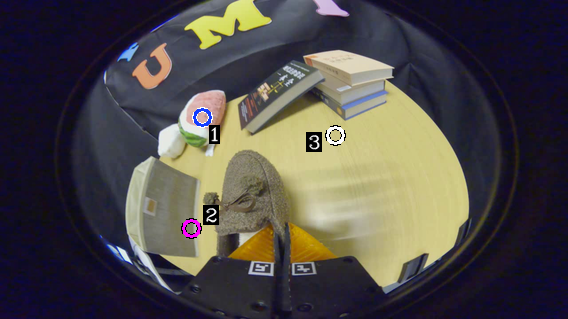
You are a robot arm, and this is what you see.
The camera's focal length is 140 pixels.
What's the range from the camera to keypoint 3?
Close to 310 mm.
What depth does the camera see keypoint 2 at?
Estimated at 269 mm.
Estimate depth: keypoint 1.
Depth: 379 mm.
